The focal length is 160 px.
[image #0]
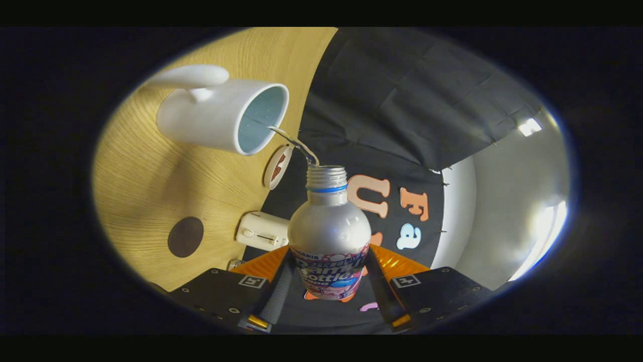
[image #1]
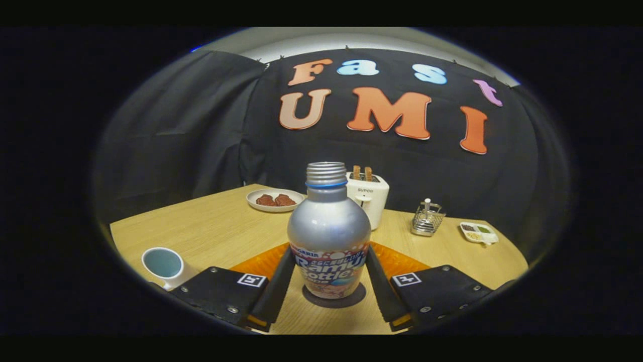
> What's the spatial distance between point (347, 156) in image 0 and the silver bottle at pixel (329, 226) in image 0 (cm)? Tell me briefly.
approx 89.9 centimetres
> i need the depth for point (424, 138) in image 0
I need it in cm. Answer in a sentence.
Point (424, 138) in image 0 sits about 78.2 centimetres away.
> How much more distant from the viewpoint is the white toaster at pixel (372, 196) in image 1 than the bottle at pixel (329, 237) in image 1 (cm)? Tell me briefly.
Roughly 28.5 centimetres farther from the camera.
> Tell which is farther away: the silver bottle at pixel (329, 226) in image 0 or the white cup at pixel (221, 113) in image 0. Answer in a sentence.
The silver bottle sits farther back.
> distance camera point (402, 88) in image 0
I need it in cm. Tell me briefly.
Depth: 53.3 centimetres.
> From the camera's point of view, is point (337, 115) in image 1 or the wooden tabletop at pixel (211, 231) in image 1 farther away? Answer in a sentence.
Point (337, 115) in image 1 is deeper.
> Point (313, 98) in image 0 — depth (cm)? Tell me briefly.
Roughly 68.7 centimetres.
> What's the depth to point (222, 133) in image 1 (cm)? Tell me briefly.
Roughly 68.8 centimetres.
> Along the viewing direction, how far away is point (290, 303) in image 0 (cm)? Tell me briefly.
62.9 centimetres from the camera.
